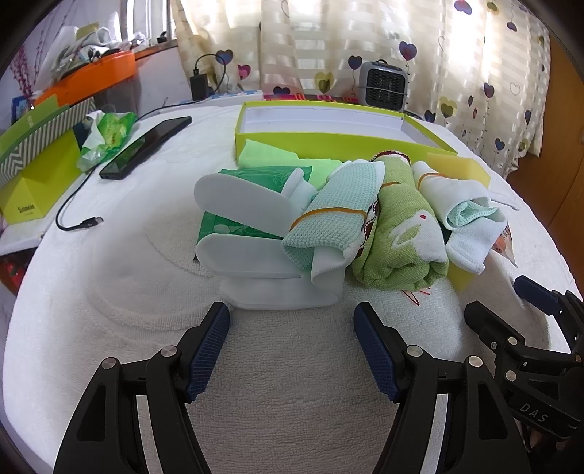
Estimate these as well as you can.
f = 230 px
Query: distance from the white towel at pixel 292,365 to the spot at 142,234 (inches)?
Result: 5.8
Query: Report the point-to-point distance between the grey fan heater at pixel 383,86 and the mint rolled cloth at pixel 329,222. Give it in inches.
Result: 19.4
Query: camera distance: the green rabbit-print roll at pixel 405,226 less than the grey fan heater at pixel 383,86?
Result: yes
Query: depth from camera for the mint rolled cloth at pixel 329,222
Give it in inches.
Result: 4.4
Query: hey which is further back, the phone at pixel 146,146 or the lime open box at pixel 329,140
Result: phone
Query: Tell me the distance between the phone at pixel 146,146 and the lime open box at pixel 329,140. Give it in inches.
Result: 9.6
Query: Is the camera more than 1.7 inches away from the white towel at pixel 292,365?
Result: yes
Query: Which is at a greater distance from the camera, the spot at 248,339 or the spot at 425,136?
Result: spot at 425,136
